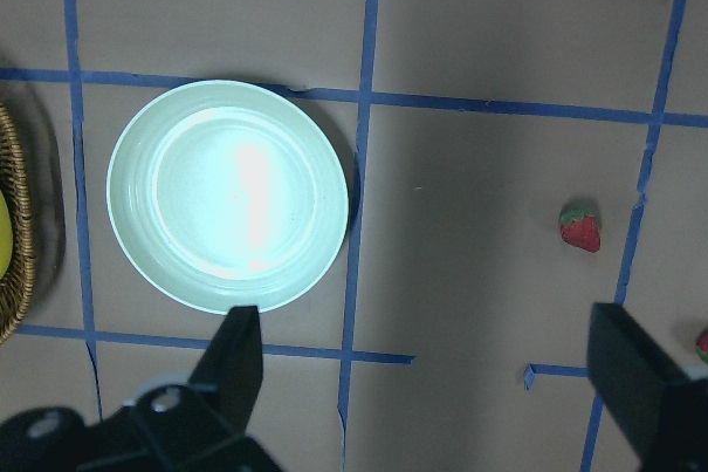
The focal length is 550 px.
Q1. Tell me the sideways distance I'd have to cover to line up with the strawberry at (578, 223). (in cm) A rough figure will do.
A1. right 14

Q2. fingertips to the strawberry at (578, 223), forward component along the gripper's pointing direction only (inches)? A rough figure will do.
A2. 11

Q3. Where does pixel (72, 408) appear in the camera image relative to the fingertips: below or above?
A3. below

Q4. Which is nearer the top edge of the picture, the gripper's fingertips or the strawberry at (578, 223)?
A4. the strawberry at (578, 223)

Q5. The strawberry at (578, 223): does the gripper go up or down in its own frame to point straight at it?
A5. down

